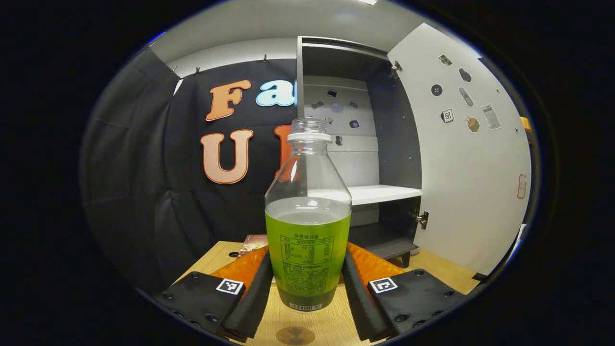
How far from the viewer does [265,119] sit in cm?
76.1

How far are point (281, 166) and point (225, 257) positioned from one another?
0.592 m

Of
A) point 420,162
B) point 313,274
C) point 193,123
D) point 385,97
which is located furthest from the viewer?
point 193,123

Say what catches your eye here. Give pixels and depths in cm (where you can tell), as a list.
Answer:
- bottle [308, 225]: 8.5 cm
- table [435, 269]

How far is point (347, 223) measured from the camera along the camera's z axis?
3.86 inches

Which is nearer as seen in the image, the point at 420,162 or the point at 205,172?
the point at 420,162

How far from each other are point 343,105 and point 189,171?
3.176 ft

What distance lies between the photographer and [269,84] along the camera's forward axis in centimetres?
79.7

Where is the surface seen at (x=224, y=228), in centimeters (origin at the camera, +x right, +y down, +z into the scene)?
(-49.1, 37.0, 78.3)

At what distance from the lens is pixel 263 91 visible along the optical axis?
2.555 feet

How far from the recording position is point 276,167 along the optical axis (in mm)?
774

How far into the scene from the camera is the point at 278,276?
0.323 feet

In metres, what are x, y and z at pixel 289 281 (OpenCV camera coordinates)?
(-0.012, 0.094, 0.091)

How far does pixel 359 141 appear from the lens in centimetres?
65.1

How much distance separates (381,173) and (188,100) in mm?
1292

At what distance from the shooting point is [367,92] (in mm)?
674

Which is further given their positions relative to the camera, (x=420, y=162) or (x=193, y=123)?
(x=193, y=123)

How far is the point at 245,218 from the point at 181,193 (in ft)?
1.452
